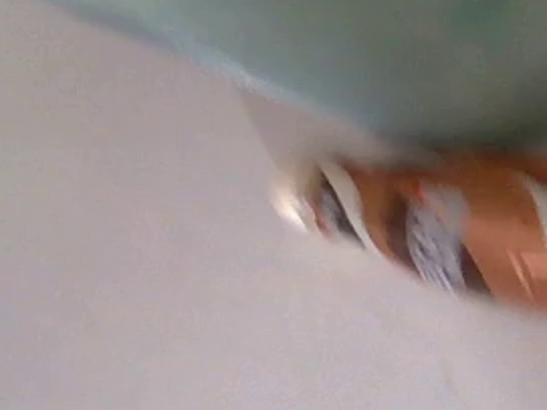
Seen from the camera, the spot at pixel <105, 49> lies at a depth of 20 inches.
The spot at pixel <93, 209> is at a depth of 19 inches.
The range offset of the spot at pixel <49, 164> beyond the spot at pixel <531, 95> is 9 inches.
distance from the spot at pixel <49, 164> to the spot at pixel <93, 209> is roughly 2 inches
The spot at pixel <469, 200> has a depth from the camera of 12 inches.
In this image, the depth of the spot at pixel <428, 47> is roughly 9 inches.
